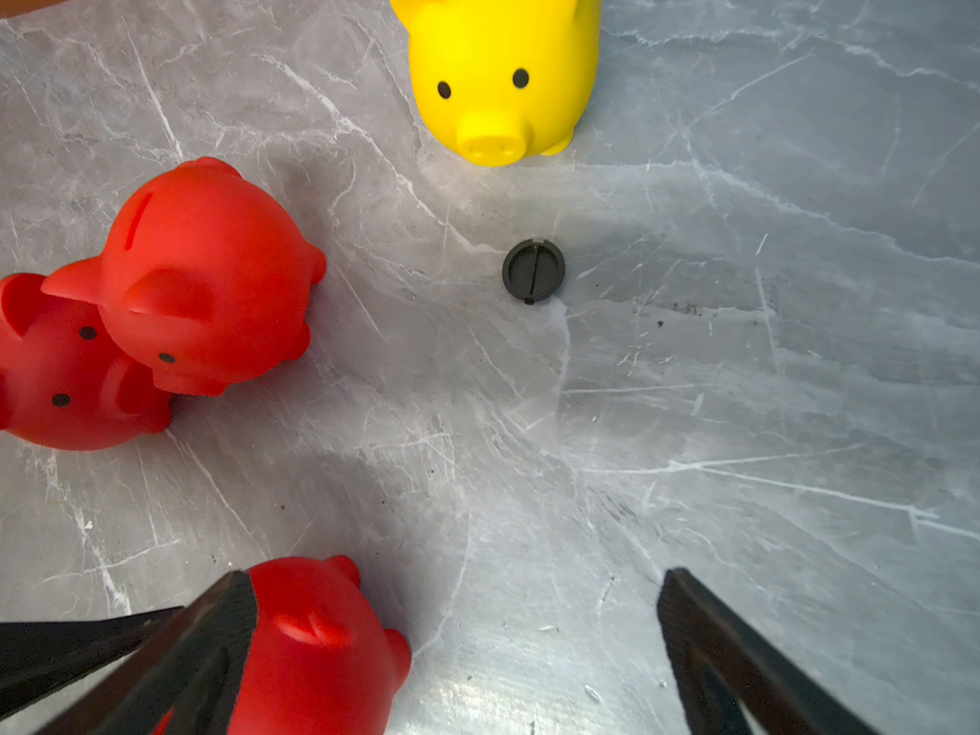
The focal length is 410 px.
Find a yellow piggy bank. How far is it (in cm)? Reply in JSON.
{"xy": [503, 57], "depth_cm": 18.1}
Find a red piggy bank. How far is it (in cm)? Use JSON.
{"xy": [201, 277], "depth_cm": 20.0}
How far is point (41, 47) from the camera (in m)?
0.48
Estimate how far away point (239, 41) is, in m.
0.37
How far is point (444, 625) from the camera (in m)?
0.22
